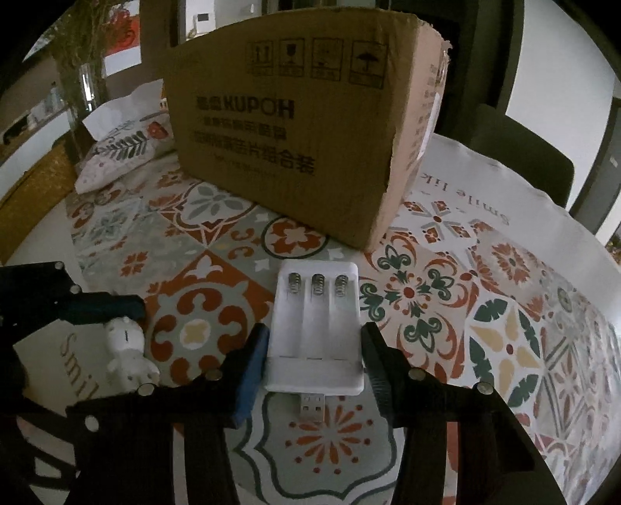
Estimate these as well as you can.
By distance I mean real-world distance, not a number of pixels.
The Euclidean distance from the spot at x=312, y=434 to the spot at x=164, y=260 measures 15.4 centimetres.
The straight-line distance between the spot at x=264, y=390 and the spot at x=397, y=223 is 16.1 centimetres.
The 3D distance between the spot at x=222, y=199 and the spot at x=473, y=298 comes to 22.5 centimetres.
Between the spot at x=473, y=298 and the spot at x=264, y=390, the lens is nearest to the spot at x=264, y=390.
